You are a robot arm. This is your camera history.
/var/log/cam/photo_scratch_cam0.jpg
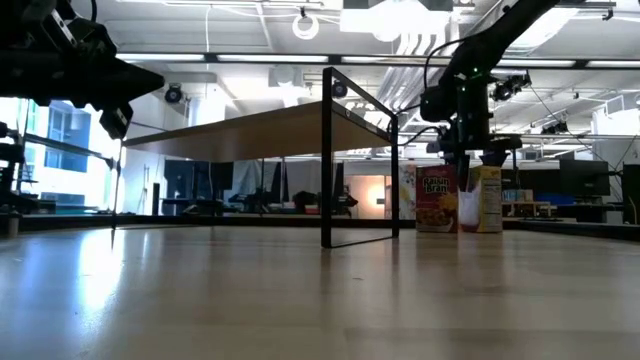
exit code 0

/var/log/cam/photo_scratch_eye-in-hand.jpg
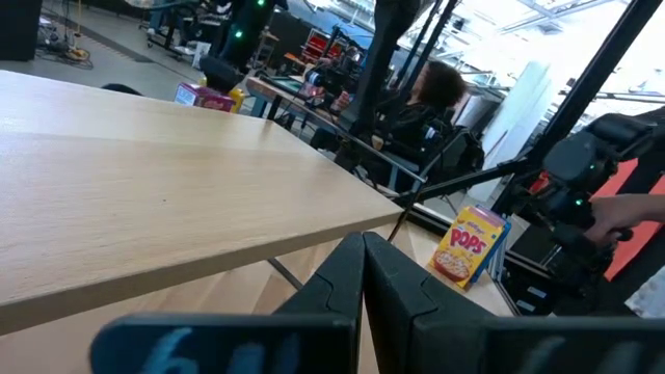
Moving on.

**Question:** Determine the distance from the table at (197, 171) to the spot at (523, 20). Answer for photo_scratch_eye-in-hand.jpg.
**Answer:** 5762 mm.

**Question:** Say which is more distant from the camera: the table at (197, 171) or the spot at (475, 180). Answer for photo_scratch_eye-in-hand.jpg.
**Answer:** The spot at (475, 180).

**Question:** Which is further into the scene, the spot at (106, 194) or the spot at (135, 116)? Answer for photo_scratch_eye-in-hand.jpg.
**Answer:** The spot at (135, 116).

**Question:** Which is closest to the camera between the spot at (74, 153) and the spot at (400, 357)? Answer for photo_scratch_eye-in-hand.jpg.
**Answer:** The spot at (400, 357).

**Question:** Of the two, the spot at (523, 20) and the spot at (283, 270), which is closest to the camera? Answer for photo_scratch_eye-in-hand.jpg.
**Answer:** The spot at (283, 270).

